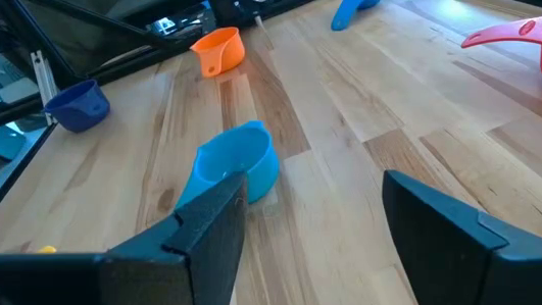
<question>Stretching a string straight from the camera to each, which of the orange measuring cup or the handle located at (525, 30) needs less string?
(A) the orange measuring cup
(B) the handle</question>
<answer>B</answer>
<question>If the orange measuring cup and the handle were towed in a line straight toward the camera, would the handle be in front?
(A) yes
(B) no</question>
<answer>A</answer>
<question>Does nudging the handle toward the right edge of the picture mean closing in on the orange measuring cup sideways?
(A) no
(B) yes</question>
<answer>A</answer>
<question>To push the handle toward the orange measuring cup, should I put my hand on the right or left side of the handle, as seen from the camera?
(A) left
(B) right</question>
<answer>B</answer>
